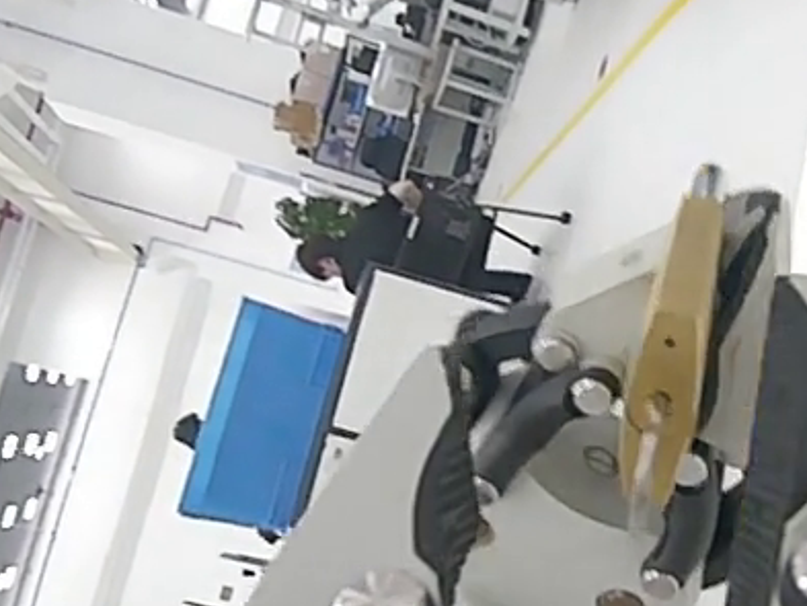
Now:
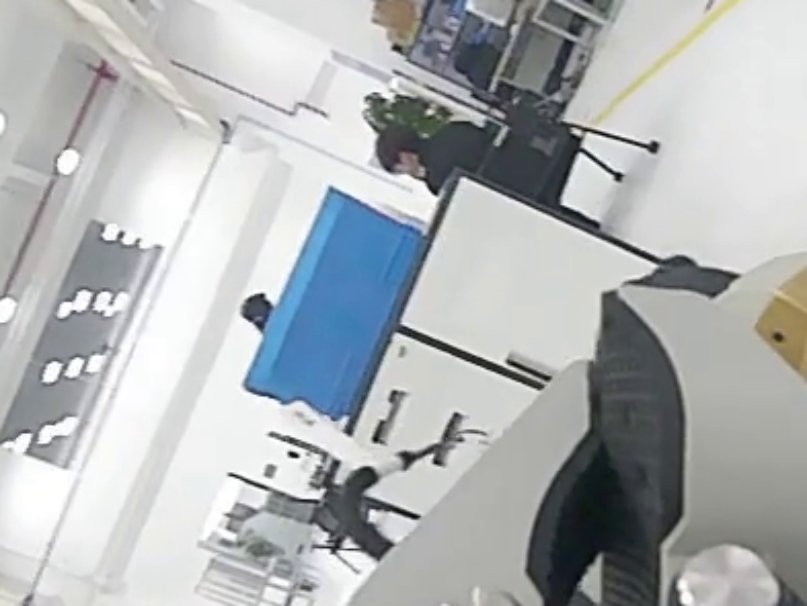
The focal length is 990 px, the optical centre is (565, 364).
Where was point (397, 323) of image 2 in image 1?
[329, 425]
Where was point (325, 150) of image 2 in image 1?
[243, 261]
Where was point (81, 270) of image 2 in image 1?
[5, 415]
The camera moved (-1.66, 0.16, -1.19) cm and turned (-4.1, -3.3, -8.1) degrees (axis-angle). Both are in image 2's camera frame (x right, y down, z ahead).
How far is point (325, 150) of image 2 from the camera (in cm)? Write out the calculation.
Match in image 1: (243, 261)
Lens distortion: small
Corrected for the turn = (243, 261) rotated by (4.1, 3.3, 8.1) degrees = (324, 151)
Parallax in x = 324 - 325 = -1 px, too small to triangulate
Estimated depth ≈ 632.7 cm
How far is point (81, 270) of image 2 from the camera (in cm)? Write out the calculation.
Match in image 1: (5, 415)
Lens distortion: too large to triangulate
Estimated depth ≈ 614.2 cm
